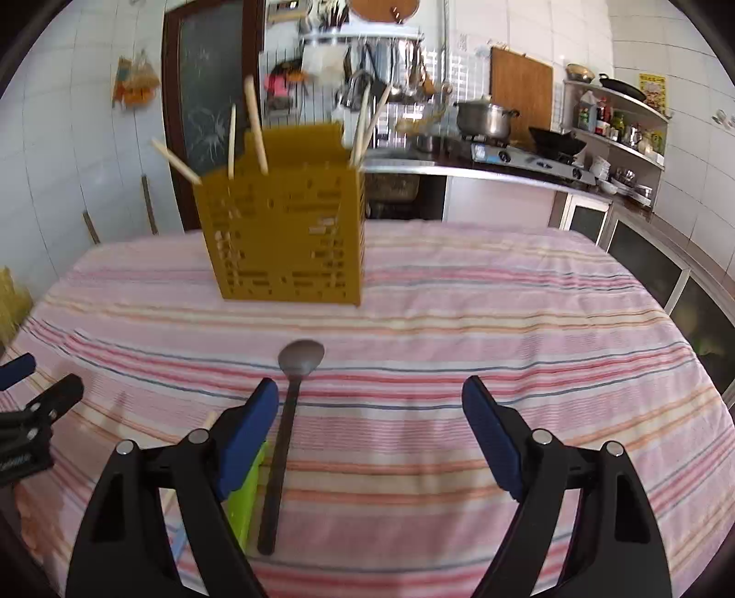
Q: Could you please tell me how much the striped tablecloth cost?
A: I can't tell what the tablecloth cost from a photo.
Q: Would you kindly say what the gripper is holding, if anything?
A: Nothing, its jaws are empty.
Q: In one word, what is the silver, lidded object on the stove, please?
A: Pot
Q: The metal spoon at [287, 423] and pixel [180, 409]: distance? Round it.
A: Approximately 9 cm
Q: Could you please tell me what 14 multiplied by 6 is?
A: 14 multiplied by 6 is 84.
